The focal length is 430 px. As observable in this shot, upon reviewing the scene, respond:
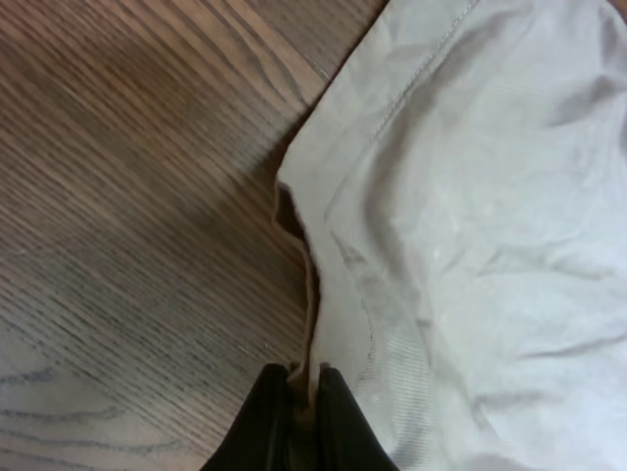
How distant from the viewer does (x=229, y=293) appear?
179mm

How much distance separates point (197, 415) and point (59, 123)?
13.2 cm

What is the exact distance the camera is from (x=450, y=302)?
198 mm

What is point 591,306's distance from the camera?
22.4 centimetres

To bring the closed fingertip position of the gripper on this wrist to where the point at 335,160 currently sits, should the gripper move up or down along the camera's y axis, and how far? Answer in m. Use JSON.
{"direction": "up", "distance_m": 0.065}

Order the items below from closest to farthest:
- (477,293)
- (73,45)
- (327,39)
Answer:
(73,45)
(327,39)
(477,293)

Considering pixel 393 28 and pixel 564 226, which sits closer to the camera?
pixel 393 28

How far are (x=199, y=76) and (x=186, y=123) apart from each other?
0.061 ft

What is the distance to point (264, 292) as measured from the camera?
183 mm

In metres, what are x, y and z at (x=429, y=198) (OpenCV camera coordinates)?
(0.051, -0.016, 0.188)

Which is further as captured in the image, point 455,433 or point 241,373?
point 455,433

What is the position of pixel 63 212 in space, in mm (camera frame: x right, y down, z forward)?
(-96, -9, 159)

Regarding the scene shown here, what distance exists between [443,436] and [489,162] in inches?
5.22

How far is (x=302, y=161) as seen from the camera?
174 mm

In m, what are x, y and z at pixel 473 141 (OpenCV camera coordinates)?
(0.072, -0.042, 0.191)

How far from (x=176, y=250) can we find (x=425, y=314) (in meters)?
0.11

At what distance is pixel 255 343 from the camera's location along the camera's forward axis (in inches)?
7.31

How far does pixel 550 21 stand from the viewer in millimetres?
190

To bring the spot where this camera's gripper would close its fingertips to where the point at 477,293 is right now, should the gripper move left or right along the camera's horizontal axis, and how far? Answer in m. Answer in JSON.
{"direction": "right", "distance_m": 0.081}

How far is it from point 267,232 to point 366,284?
0.05 meters

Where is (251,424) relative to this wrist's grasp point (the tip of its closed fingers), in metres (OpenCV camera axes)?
(-0.007, -0.004, -0.029)

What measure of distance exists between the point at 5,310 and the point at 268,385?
0.14 m

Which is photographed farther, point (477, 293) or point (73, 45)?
point (477, 293)

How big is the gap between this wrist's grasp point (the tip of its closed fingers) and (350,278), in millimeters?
91

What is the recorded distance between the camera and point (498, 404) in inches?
8.52

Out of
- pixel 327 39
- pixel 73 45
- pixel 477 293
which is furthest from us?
pixel 477 293

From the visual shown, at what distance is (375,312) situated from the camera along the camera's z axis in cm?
18.8
